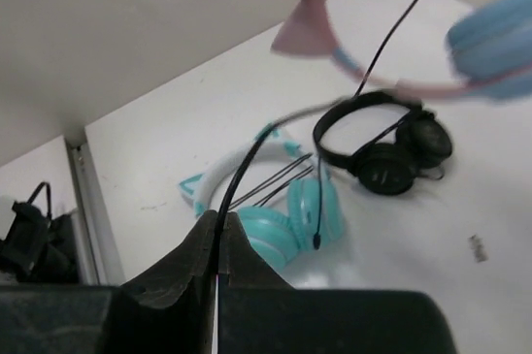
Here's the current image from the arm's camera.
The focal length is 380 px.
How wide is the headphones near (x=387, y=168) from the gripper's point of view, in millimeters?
129 mm
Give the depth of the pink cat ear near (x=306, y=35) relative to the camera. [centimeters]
28 cm
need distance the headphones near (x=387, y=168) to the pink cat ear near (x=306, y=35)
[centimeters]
23 cm
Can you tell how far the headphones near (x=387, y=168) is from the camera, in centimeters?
44 cm
